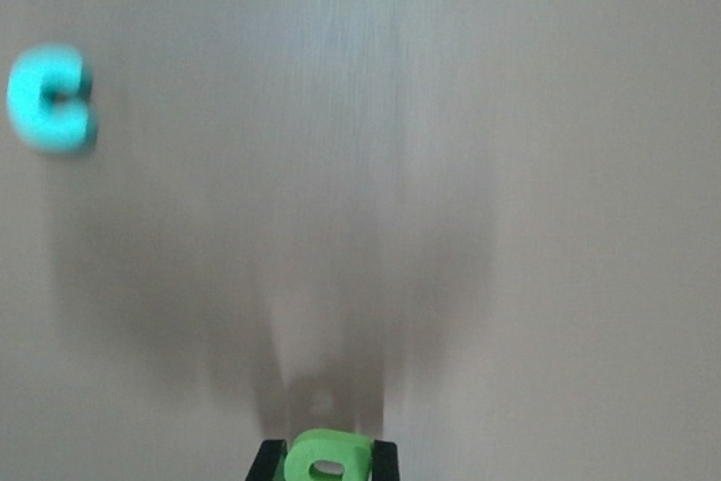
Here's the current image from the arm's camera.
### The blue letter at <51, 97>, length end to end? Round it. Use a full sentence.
Measured along its longest side, the blue letter at <51, 97> is about 0.03 meters.

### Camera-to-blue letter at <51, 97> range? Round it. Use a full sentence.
The depth of the blue letter at <51, 97> is 0.15 meters.

